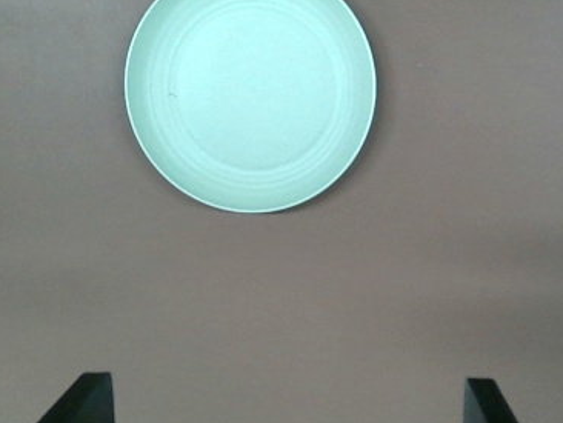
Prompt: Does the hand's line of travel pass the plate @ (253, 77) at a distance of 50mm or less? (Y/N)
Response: N.

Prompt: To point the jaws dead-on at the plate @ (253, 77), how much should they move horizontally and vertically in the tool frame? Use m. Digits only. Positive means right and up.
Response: -0.059, 0.101

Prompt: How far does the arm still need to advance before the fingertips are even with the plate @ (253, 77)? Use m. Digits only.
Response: 0.398

